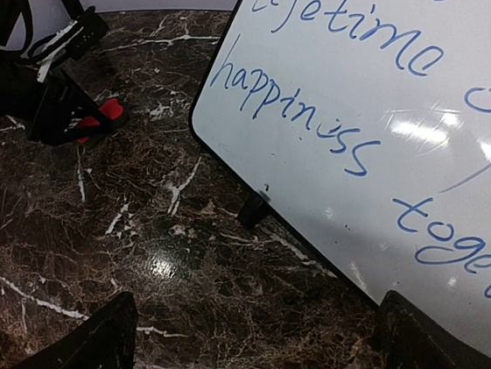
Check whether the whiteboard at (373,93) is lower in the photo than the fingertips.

no

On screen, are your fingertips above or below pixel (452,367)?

above

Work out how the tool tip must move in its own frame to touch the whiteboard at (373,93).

7.8 centimeters right, 4.5 centimeters up, 13.1 centimeters forward

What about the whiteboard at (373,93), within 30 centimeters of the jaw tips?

yes

